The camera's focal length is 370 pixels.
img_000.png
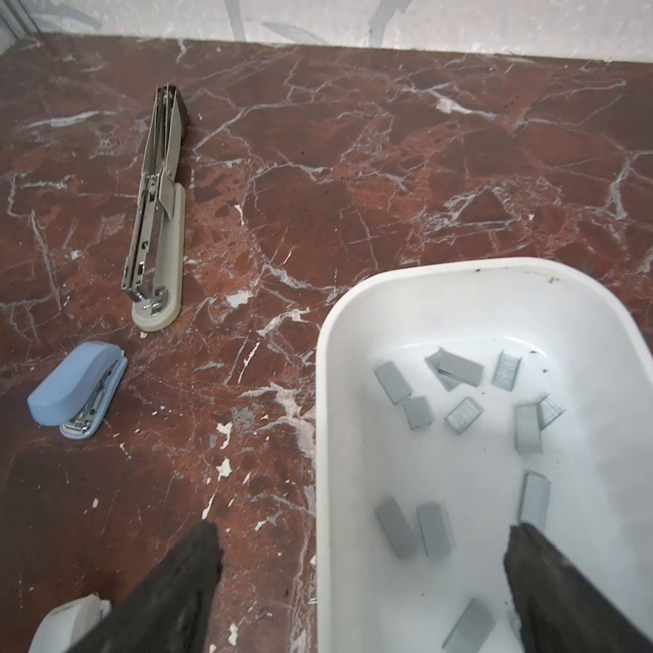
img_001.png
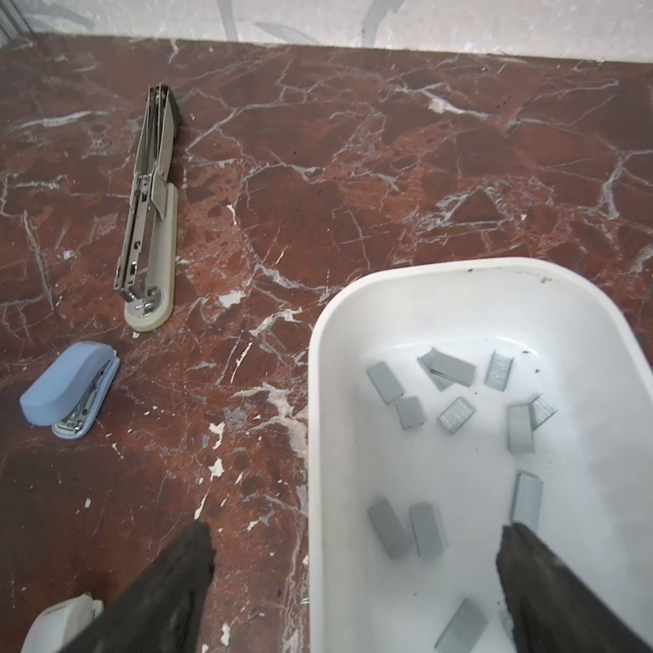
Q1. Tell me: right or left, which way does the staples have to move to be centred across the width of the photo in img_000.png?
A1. left

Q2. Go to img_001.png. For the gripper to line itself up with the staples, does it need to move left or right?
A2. right

